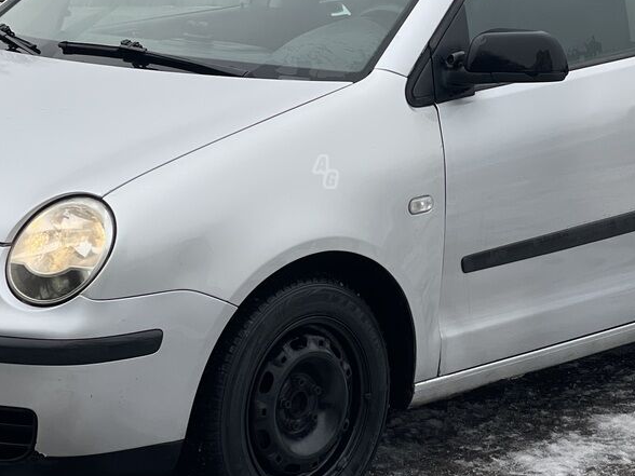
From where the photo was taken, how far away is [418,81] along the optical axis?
4.32m

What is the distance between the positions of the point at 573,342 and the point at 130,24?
145 centimetres

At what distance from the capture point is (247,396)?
394 cm

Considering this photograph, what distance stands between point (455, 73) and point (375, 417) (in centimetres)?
85

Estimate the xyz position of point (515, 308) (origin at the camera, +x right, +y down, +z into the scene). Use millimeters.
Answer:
(500, 177, 4554)

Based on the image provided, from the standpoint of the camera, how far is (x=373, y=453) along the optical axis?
4.29 m

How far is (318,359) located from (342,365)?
0.27 feet

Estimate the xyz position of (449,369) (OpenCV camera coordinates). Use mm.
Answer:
(323, 321, 4412)

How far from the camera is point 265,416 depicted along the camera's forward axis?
4.00m

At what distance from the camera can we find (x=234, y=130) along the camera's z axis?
13.0 feet

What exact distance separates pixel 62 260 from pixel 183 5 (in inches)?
52.7

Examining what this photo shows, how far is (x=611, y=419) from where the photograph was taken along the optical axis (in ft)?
16.6

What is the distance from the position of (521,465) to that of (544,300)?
43 cm

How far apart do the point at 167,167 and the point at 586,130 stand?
1.32 meters

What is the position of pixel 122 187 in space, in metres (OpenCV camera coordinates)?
(-0.41, -0.11, 3.76)

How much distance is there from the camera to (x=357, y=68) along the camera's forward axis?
4.31 m

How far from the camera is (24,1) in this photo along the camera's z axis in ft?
17.2

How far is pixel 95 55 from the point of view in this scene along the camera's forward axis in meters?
4.60
